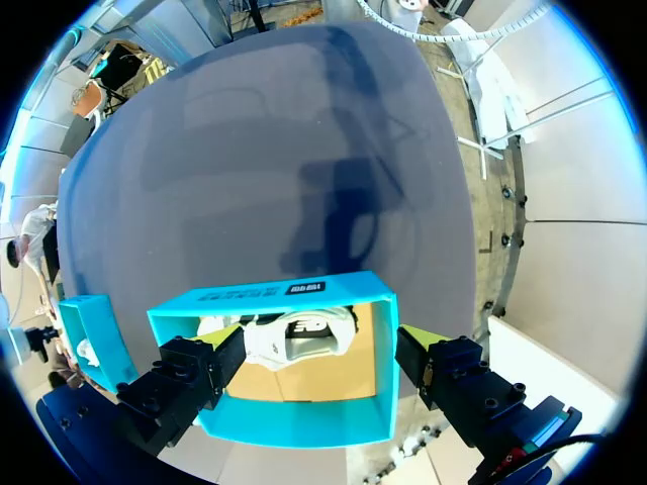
Input: how far away is pixel 225,395 from the camera in this shot
Options: 398 mm | 828 mm
Output: 398 mm
Input: which is nearer, pixel 485,257 or pixel 233,140
Options: pixel 233,140 | pixel 485,257
Output: pixel 233,140
Input: is the camera less than 600 mm away from pixel 240,371
Options: Yes | No
Output: Yes
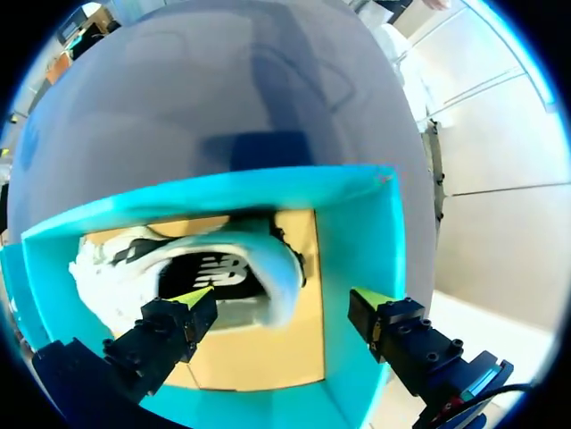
Input: how far away is pixel 326,216 from the camera in this shot
Options: 369 mm | 188 mm
Output: 188 mm
Input: which is nearer, pixel 397,234 or pixel 335,331
Options: pixel 397,234 | pixel 335,331
Output: pixel 397,234
Input: is the camera less than 130 mm away from pixel 278,309
Options: No | Yes
Output: Yes
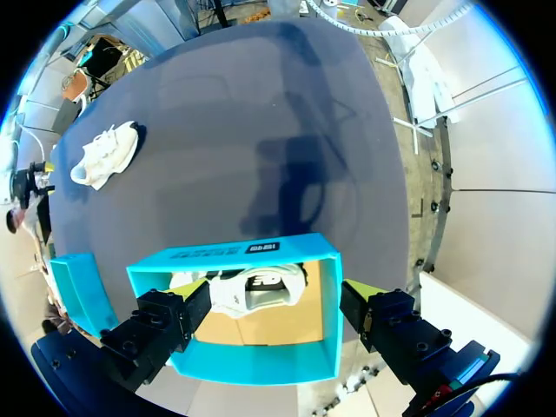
Input: how far away is pixel 394,95 from the camera in this shot
Options: 1923 mm | 1022 mm | 6806 mm | 3618 mm
Output: 1022 mm
Input: which is nearer, pixel 400,268 or pixel 312,244
Options: pixel 312,244 | pixel 400,268
Output: pixel 312,244
Input: is the camera less than 550 mm away from pixel 309,179
Options: No | Yes
Output: Yes
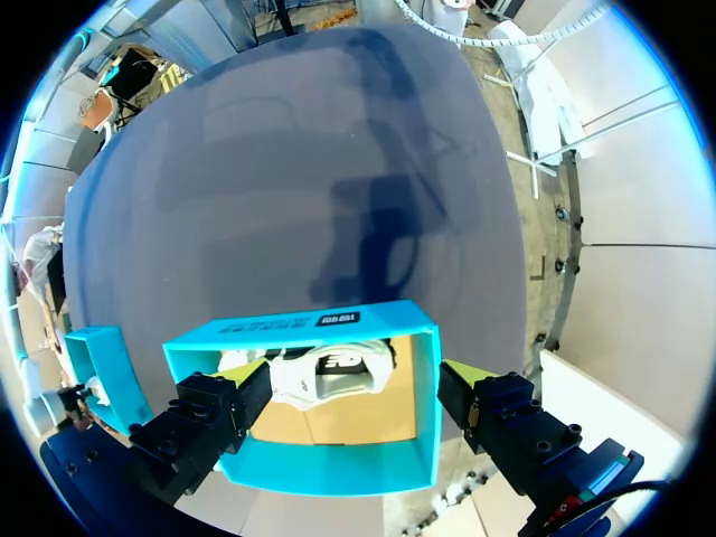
Input: how far away is pixel 238,196 from the camera in this shot
Options: 177 mm | 369 mm | 85 mm | 41 mm
Output: 369 mm
Input: is the camera less than 700 mm away from pixel 458,134
Options: Yes | No
Output: Yes
